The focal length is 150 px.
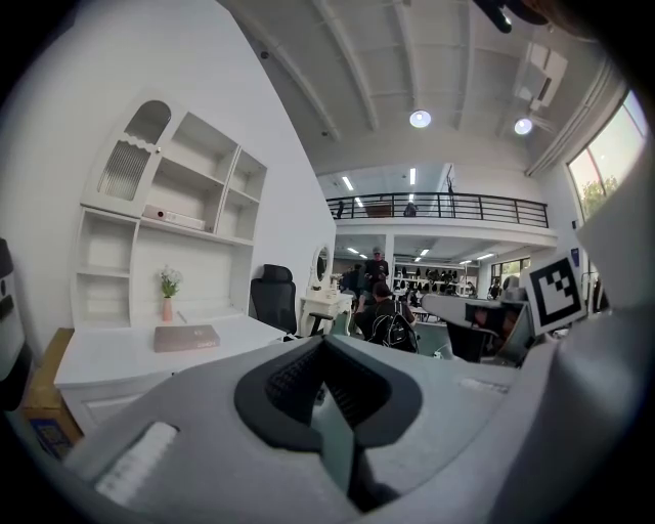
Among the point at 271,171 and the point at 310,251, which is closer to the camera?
the point at 271,171

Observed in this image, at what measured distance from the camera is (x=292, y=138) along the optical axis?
1.589 m

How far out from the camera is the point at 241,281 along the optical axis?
1058 millimetres

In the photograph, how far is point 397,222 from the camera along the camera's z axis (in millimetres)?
4003

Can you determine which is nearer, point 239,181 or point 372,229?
point 239,181

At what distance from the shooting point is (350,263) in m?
6.104

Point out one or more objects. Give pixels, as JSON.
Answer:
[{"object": "desk", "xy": [124, 359]}]

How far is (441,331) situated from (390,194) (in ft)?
14.077

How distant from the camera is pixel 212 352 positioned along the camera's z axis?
0.486 metres

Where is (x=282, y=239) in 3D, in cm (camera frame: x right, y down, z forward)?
(-46.3, -21.0, 163.8)

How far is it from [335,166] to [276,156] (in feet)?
14.373

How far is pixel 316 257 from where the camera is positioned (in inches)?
89.85

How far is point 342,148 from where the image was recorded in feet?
15.558

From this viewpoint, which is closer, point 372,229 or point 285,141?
point 285,141

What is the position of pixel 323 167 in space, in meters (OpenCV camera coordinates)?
(-0.056, -3.411, 5.213)

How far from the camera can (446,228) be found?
347.7cm

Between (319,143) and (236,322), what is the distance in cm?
606.7

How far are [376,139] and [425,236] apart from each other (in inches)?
140.20
